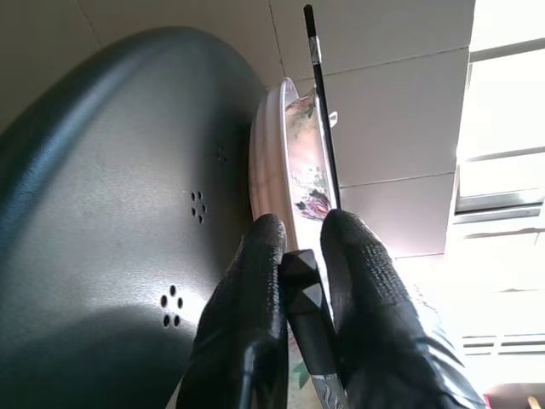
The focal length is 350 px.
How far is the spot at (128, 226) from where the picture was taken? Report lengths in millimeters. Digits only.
131
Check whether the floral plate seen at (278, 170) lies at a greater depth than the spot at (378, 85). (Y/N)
N
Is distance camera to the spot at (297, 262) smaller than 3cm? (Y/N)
N
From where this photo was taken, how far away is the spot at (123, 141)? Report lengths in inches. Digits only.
5.4
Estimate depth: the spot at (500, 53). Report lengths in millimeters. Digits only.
517
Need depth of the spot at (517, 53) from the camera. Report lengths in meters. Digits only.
0.523
